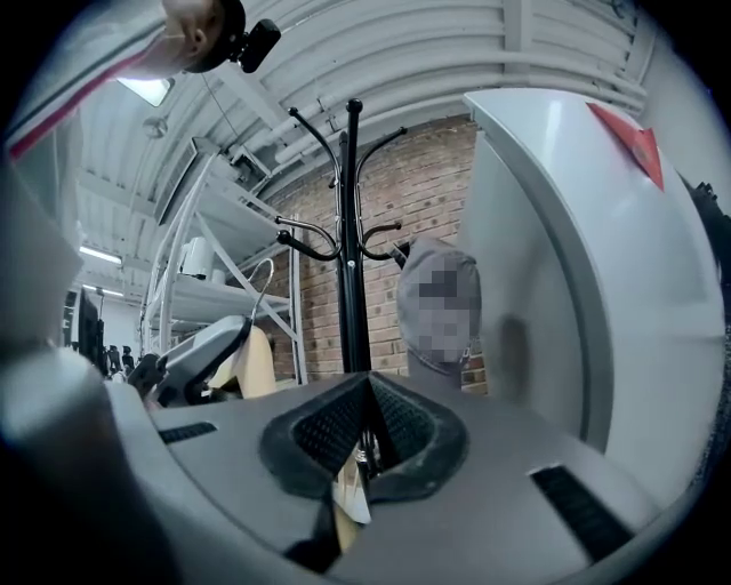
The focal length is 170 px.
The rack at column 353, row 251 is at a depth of 308 mm.
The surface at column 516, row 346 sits 283 mm from the camera.
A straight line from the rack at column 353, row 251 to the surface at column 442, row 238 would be 611 mm long.
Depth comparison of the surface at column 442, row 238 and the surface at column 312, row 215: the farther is the surface at column 312, row 215.
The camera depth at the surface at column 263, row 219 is 824 mm.
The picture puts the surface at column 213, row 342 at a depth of 106 mm.
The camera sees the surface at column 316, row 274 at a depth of 982 mm.
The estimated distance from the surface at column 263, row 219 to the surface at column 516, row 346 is 1146 mm.
